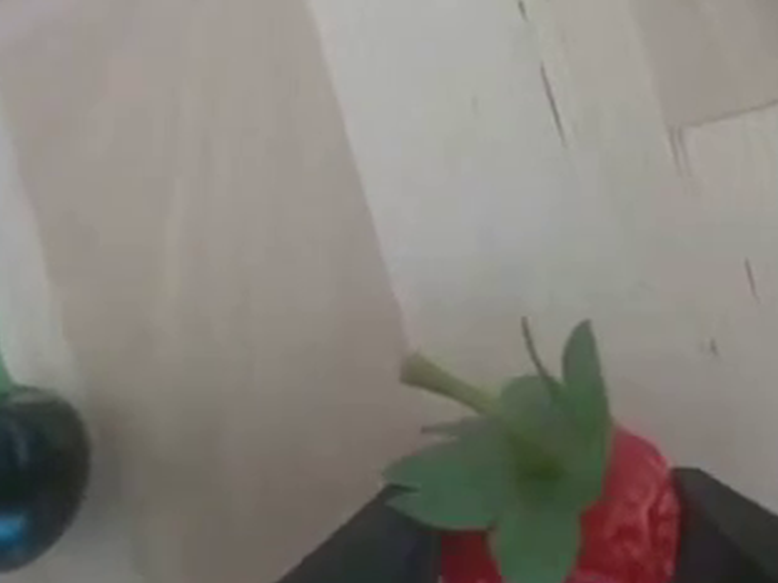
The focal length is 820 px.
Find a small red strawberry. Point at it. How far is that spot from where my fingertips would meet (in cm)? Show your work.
Where the fingertips would meet: pixel (539, 524), depth: about 10.9 cm
Small red strawberry: pixel (542, 484), depth: about 9.9 cm
Forward = object depth - fingertip depth = 9.9 - 10.9 = -1.0 cm
Right of the fingertips: about -0.1 cm
Down from the fingertips: about -0.7 cm
Distance = sqrt(forward^2 + right^2 + down^2) = sqrt((-1.0)^2 + (-0.1)^2 + (-0.7)^2) = 1.2 cm
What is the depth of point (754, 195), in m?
0.124
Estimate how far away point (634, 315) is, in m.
0.123
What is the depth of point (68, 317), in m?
0.117
